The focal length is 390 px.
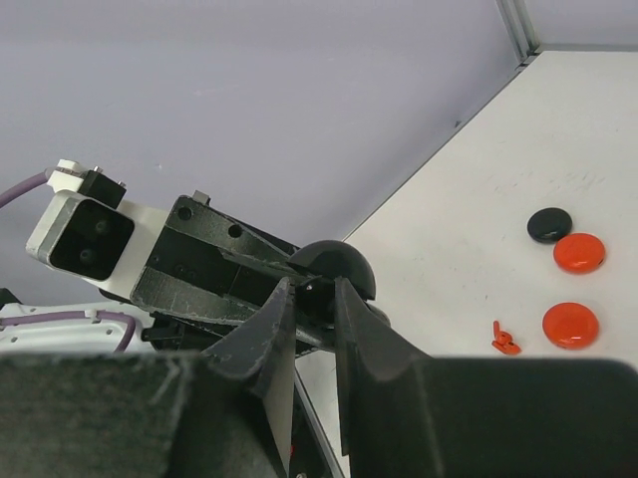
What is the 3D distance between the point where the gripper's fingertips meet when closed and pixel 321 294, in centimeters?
1.2

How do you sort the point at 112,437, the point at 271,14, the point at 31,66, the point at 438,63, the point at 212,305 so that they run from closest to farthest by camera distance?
the point at 112,437, the point at 212,305, the point at 31,66, the point at 271,14, the point at 438,63

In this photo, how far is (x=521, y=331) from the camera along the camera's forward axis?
429 millimetres

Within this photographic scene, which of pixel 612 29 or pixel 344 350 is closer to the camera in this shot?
pixel 344 350

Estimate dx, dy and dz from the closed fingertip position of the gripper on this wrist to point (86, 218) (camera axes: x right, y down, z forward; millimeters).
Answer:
(-126, -30, 60)

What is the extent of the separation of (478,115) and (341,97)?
0.253m

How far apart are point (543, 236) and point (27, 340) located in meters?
0.561

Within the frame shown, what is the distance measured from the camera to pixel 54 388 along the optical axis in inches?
1.28

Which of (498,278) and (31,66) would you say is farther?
(31,66)

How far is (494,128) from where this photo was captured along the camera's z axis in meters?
0.658

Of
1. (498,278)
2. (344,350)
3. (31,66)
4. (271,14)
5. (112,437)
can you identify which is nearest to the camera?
(112,437)

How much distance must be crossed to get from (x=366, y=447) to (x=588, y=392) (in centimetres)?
4.1

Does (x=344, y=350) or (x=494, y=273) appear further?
(x=494, y=273)

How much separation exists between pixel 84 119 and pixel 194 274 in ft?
1.564

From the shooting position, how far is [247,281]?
24.1 centimetres

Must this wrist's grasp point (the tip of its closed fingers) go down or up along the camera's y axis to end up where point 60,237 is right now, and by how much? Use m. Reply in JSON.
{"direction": "up", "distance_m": 0.020}

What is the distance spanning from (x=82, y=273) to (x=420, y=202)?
54.6 centimetres

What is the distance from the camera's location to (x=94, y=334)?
0.354m

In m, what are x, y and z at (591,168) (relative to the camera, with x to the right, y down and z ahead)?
(0.351, -0.095, 0.497)

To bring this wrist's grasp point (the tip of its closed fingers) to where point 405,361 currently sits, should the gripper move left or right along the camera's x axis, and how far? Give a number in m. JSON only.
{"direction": "right", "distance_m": 0.017}

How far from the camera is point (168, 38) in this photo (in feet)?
1.833

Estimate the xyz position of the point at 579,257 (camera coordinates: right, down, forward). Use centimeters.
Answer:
(28.5, 1.7, 42.2)

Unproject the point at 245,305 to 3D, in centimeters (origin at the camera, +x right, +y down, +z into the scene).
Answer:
(-3.9, 3.3, 20.3)

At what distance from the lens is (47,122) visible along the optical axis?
552 millimetres

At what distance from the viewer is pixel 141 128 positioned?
0.599m

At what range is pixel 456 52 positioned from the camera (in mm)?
732

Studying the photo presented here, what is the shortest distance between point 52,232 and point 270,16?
0.525 metres
